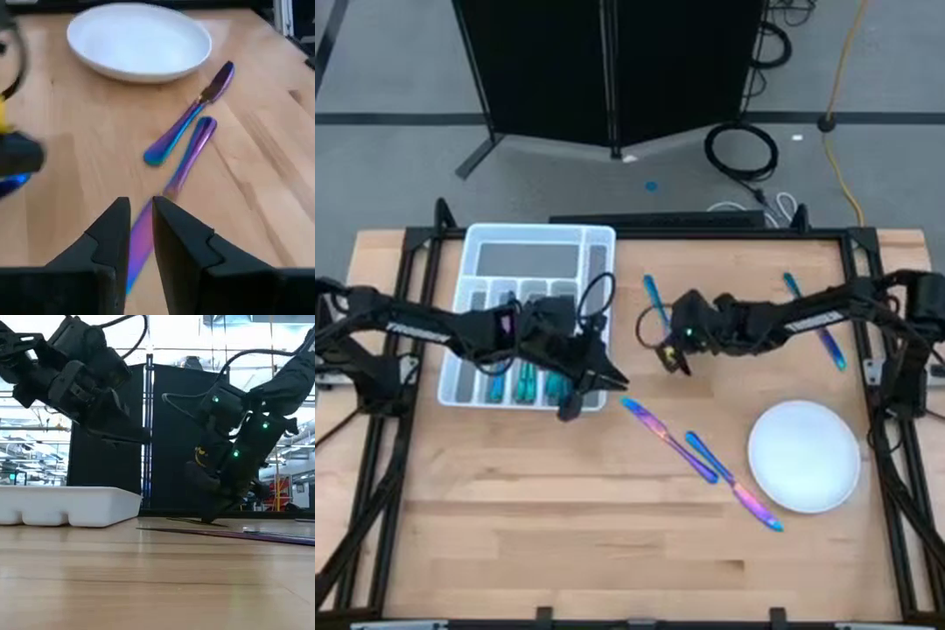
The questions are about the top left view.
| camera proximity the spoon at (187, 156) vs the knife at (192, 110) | The spoon. |
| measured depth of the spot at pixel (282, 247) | 23.7cm. |
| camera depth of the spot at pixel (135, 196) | 24.4cm. |
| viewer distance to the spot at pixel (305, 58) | 45.8cm. |
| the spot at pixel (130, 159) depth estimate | 27.1cm. |
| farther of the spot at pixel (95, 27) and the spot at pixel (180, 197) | The spot at pixel (95, 27). |
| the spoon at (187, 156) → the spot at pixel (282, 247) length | 11.2cm. |
